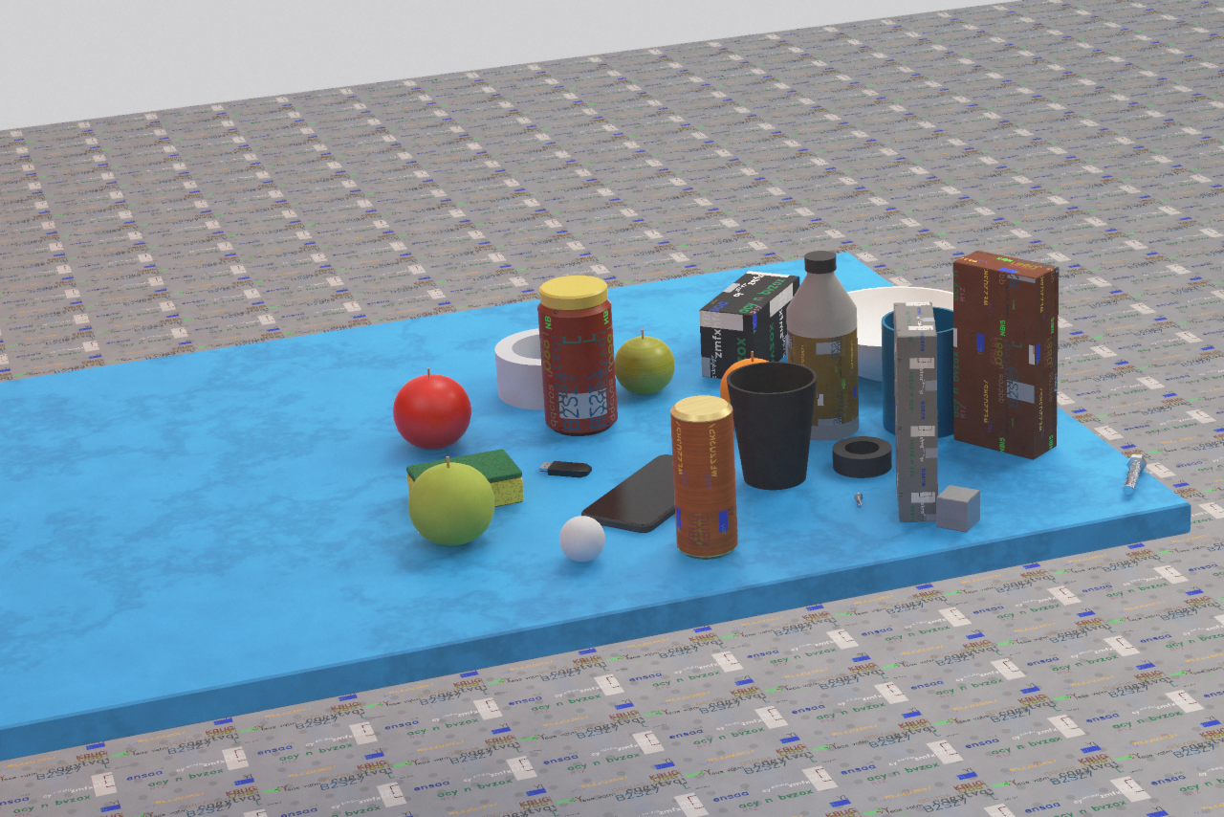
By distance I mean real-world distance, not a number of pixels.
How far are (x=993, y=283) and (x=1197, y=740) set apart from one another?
1.153 m

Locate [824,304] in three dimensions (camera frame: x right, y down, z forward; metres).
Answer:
(0.199, -0.097, 2.326)

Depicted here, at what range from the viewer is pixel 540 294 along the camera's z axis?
2.379m

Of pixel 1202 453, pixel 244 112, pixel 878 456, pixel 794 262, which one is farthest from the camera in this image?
pixel 244 112

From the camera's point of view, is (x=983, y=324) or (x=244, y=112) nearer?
(x=983, y=324)

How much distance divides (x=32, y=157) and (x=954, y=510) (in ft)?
14.519

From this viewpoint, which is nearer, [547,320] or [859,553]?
[859,553]

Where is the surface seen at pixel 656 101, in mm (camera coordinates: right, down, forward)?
(114, -783, 6336)

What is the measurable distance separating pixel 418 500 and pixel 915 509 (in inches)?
17.17

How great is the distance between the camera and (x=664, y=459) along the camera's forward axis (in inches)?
91.57

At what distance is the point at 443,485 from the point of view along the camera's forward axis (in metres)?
2.156

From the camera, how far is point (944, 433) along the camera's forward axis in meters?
2.360

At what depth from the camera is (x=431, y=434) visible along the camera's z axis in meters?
2.369

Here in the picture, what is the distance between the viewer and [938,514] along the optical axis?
7.107 feet

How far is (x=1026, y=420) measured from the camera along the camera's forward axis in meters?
2.288

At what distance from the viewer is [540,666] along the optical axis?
3489 millimetres

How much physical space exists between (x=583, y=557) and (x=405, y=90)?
4593mm

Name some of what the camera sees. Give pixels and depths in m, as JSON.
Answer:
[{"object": "box", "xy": [746, 321], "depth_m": 2.498}, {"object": "phone", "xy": [639, 498], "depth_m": 2.244}]
